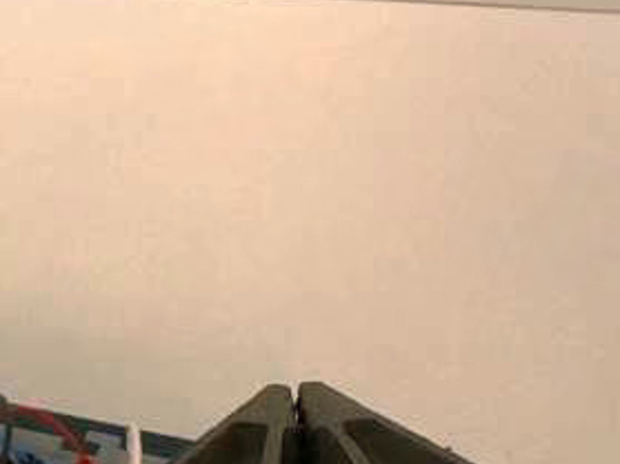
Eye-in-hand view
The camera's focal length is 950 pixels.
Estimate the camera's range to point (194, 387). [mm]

501 millimeters

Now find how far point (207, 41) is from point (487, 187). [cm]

22.3 centimeters

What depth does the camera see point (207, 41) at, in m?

0.656 meters

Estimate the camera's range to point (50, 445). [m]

0.393 meters

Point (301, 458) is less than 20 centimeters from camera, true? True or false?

true

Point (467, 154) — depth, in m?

0.581 meters

